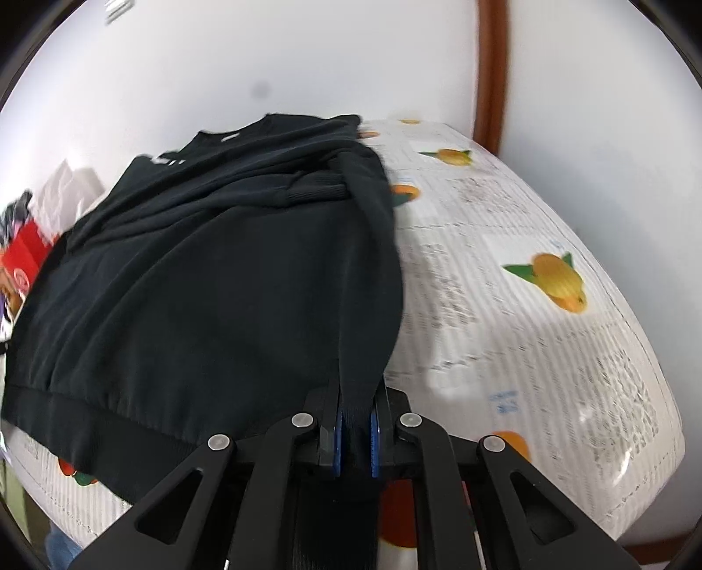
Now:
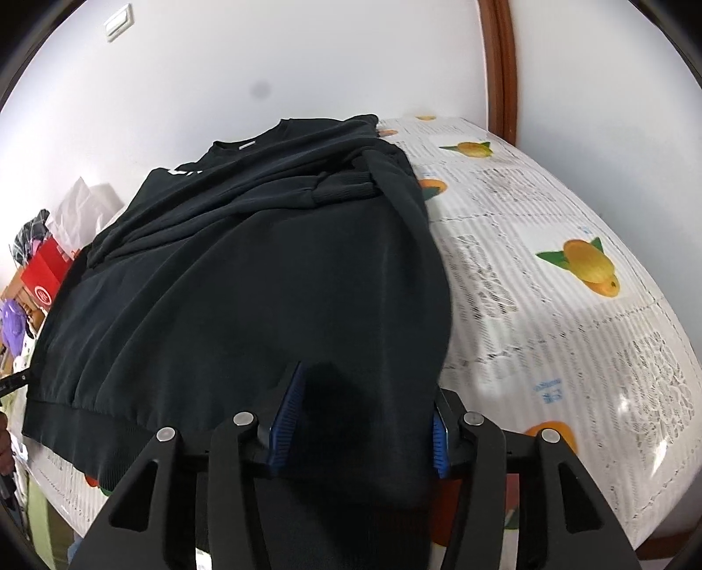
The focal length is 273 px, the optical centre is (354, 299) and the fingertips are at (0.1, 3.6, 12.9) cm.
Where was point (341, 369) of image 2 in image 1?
[299, 367]
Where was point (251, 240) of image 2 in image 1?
[224, 235]
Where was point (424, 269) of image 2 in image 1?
[381, 276]
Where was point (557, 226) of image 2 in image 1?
[529, 239]
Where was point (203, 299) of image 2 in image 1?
[177, 293]
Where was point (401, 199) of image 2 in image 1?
[370, 204]
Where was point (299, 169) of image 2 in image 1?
[277, 167]
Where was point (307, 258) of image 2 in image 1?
[276, 259]
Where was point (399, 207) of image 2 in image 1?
[367, 211]
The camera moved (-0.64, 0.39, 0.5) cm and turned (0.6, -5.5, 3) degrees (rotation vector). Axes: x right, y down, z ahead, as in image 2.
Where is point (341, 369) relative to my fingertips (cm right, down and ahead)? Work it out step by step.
Match in image 1: (299, 367)
Lens distortion: too large to triangulate
Depth ≈ 11.8 cm
Right of the camera = (x − centre x) × depth ÷ focal length = (341 − 354) × 11.8 ÷ 273 = -0.6 cm
Down from the camera = (y − centre y) × depth ÷ focal length = (369 − 299) × 11.8 ÷ 273 = 3.0 cm
From the fingertips = (right, down, depth) − fingertips = (-0.6, 3.0, 11.8) − (0.1, 3.6, 12.9) = (-0.7, -0.6, -1.1) cm
Would the fingertips close on that exact spot? yes
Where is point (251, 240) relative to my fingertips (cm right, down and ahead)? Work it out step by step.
Match in image 1: (224, 235)
Lens distortion: too large to triangulate
Depth ≈ 19.4 cm
Right of the camera ≈ -7.8 cm
Down from the camera ≈ -4.5 cm
From the fingertips = (right, down, depth) − fingertips = (-7.8, -4.5, 19.4) − (0.1, 3.6, 12.9) = (-7.9, -8.1, 6.5) cm
Would the fingertips close on that exact spot? no
